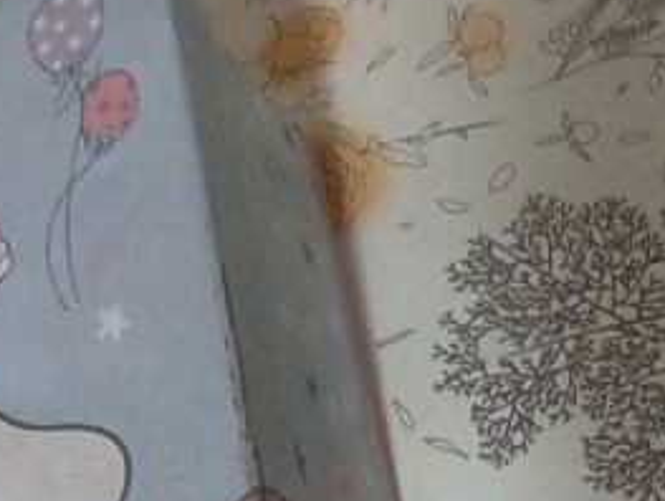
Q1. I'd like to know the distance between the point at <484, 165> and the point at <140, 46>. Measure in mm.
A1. About 86 millimetres.

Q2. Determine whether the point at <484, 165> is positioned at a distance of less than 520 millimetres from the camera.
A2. Yes.

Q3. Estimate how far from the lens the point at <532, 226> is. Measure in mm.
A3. About 213 millimetres.

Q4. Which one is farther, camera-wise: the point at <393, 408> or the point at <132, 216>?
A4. The point at <393, 408>.

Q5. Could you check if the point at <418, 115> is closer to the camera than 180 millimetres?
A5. No.

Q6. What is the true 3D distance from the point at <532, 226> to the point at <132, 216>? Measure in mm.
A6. About 93 millimetres.

